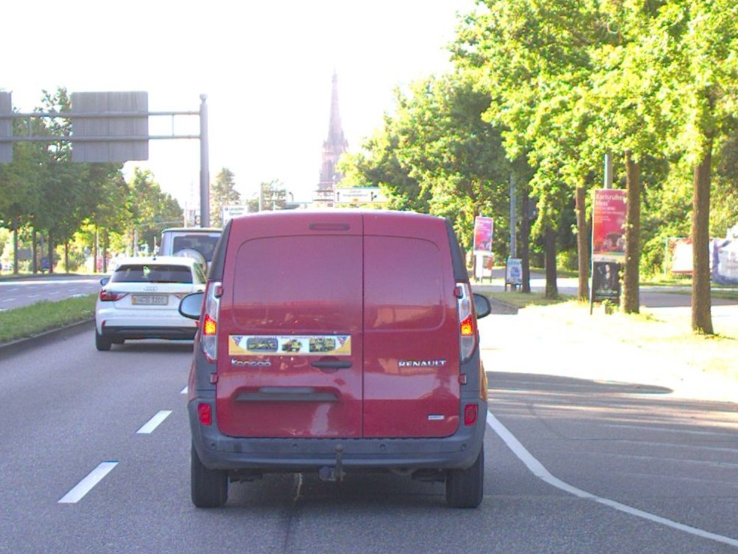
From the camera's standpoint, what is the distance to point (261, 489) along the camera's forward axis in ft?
48.4

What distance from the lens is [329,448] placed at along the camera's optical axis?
46.6 feet

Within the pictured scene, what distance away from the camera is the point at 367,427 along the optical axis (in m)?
14.2

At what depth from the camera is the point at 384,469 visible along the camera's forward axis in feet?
46.6

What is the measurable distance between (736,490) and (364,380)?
12.8 ft

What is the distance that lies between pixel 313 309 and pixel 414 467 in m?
1.04

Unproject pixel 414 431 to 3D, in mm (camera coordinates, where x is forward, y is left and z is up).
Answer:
(14262, -255, -858)

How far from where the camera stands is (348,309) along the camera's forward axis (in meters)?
14.3

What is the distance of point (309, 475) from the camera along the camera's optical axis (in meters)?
14.2

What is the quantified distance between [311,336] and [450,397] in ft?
2.77

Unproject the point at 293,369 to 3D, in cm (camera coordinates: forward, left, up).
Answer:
(1423, 42, -51)

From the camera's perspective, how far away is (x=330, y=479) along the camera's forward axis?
46.6 feet

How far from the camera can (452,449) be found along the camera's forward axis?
46.9 feet

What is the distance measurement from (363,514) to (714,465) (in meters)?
4.70

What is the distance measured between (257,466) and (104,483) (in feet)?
10.3

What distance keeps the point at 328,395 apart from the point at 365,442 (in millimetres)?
335

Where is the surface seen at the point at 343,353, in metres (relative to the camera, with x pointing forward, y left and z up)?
(14.26, 0.14, -0.42)

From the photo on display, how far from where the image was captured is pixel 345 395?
1426 centimetres
